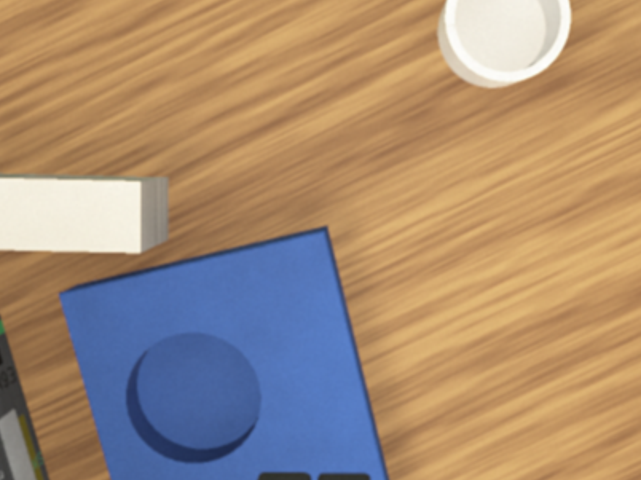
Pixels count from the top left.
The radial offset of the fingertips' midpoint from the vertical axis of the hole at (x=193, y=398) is 0.040 metres.
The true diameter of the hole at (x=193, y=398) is 0.037 metres.
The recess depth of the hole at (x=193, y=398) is 0.009 metres.
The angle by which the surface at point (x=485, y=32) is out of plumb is 90 degrees.
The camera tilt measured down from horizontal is 81 degrees.
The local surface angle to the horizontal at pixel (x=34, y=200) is 0 degrees.
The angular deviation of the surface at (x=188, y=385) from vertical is 90 degrees.
